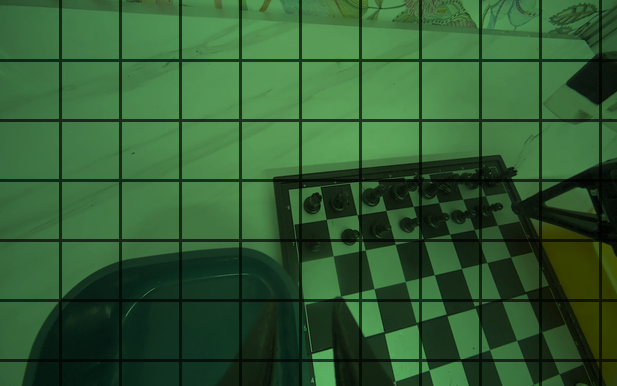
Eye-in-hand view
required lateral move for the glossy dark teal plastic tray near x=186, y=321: left
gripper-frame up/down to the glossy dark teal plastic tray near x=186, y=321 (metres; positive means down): +0.102
